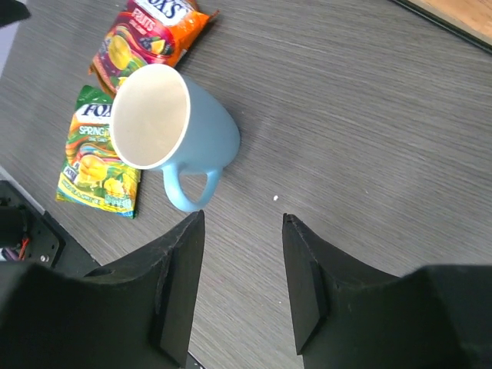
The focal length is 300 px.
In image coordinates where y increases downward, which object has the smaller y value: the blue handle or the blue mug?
the blue mug
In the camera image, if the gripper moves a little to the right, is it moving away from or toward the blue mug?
away from
